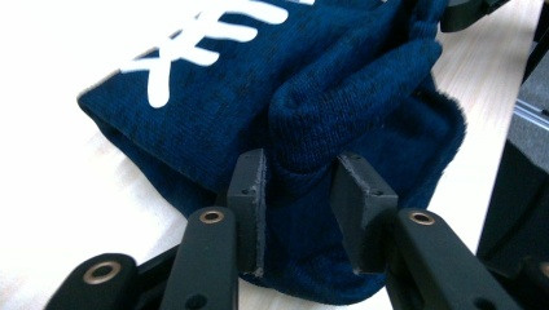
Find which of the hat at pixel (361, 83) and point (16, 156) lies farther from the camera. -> Point (16, 156) is the more distant one.
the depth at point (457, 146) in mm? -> Maybe 175 mm.
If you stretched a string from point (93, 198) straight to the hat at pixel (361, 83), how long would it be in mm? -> I'd say 154 mm.
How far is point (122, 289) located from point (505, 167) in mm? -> They're about 374 mm apart.
